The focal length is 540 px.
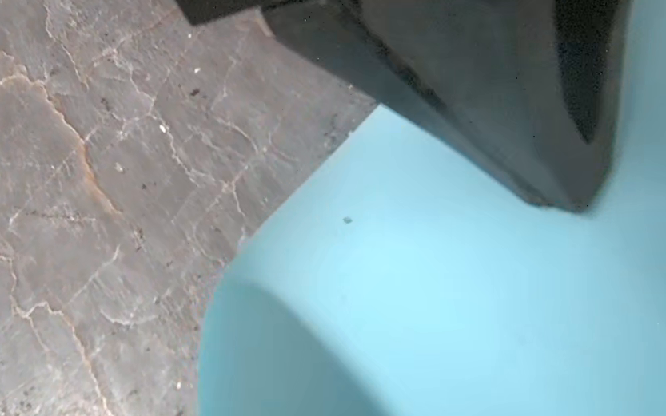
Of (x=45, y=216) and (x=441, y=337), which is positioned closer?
(x=441, y=337)

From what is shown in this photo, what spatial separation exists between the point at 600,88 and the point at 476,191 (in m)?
0.03

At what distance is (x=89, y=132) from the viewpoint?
0.17 m

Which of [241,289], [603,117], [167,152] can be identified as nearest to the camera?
[603,117]

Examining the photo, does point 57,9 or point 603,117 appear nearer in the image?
point 603,117

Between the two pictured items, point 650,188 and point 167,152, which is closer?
point 650,188

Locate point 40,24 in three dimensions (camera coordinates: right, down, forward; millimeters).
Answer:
(-117, -69, 195)

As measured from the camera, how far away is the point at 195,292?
0.15 metres

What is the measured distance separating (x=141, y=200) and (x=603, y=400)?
0.12m

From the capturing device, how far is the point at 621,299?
12.9 centimetres

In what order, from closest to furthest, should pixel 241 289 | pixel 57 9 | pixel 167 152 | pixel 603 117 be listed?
pixel 603 117 < pixel 241 289 < pixel 167 152 < pixel 57 9

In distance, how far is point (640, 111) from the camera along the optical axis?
144 millimetres

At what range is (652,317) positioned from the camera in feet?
0.42

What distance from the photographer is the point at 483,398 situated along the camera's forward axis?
0.12m

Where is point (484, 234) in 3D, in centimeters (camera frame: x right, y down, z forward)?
(3.3, 0.6, 13.8)

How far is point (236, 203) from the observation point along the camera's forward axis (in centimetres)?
15.5

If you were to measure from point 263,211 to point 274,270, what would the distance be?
0.70 inches

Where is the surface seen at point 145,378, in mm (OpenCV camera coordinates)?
(-52, 44, 138)

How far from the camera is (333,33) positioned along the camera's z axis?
0.09 meters

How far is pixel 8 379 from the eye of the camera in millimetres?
142

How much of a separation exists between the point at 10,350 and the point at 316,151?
0.11 meters

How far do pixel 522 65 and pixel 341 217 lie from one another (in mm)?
71
